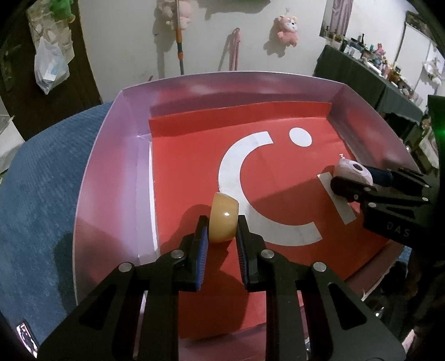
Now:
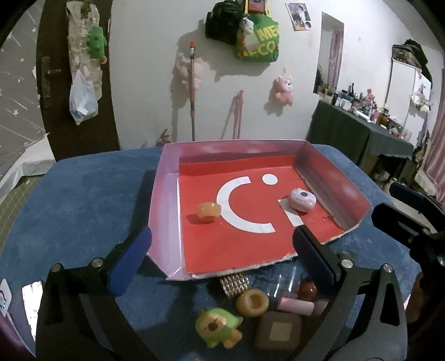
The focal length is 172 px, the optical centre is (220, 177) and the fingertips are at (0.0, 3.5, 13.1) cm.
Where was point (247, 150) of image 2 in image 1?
[261, 90]
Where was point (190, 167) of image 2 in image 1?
[170, 121]
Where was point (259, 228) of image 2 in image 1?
[297, 235]
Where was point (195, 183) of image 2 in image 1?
[180, 149]
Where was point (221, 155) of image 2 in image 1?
[220, 97]
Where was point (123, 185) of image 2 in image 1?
[77, 166]
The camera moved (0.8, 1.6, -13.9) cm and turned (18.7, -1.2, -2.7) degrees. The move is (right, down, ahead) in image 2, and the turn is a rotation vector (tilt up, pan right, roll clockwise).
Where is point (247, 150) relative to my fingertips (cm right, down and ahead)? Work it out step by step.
Match in image 1: (261, 90)
Lens distortion: too large to triangulate
Estimated depth ~ 34.9 cm
Right of the camera = (x - centre x) * depth / focal length = (247 - 220) * 34.9 / 172 = 5.5 cm
Down from the camera = (y - centre y) * depth / focal length = (150 - 177) * 34.9 / 172 = -5.5 cm
From the fingertips = (right, down, depth) - fingertips = (5.5, -5.5, 34.9) - (0.0, 3.5, 13.1) = (5.5, -9.0, 21.8) cm
Would the fingertips close on that exact spot? no
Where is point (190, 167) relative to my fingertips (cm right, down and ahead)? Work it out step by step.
Match in image 1: (170, 121)
Lens distortion: too large to triangulate
Estimated depth ~ 33.2 cm
Right of the camera = (x - centre x) * depth / focal length = (190 - 220) * 33.2 / 172 = -5.8 cm
Down from the camera = (y - centre y) * depth / focal length = (167 - 177) * 33.2 / 172 = -1.9 cm
From the fingertips = (right, down, depth) - fingertips = (-5.8, -1.9, 33.2) - (0.0, 3.5, 13.1) = (-5.8, -5.4, 20.1) cm
Would the fingertips close on that exact spot? no
